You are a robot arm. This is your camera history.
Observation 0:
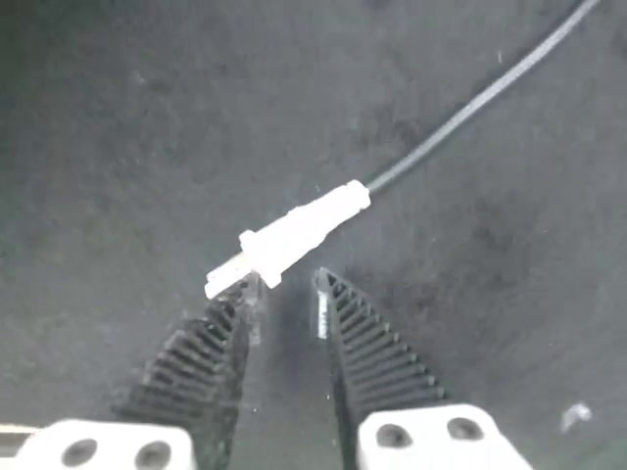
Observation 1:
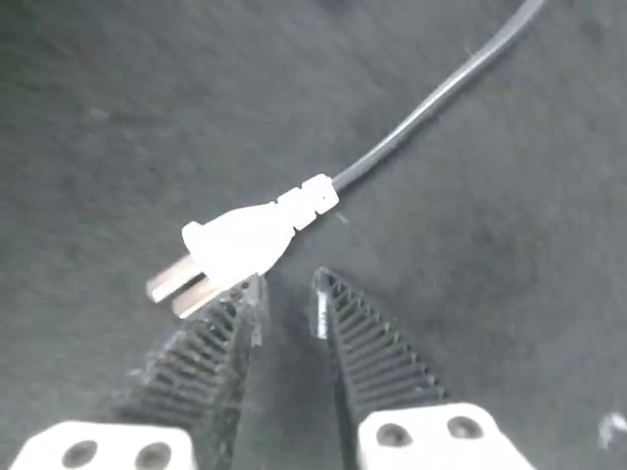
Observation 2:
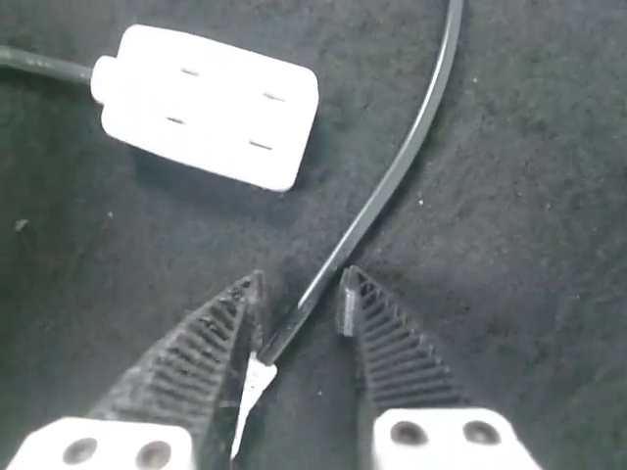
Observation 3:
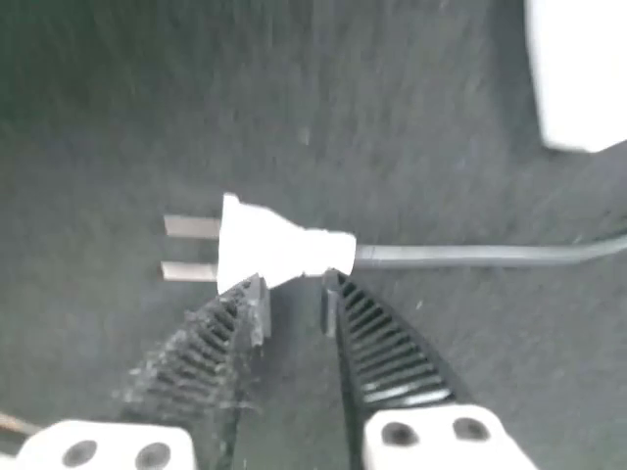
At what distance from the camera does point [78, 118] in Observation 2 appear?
4.9 inches.
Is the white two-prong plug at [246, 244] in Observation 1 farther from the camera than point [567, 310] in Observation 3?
No.
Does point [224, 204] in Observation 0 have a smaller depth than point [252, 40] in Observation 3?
No.
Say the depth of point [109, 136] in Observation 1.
4.4 inches.
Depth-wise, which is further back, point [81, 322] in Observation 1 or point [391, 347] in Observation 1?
Point [81, 322] in Observation 1.
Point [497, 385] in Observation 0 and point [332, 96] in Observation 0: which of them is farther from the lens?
Point [497, 385] in Observation 0.
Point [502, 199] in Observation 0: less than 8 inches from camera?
Yes.
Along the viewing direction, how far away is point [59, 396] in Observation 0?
5.7 inches.
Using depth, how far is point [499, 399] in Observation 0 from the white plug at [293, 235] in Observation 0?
4.1 inches.
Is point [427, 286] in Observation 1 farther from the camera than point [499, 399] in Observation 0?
No.
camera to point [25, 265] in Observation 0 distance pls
5.2 inches.
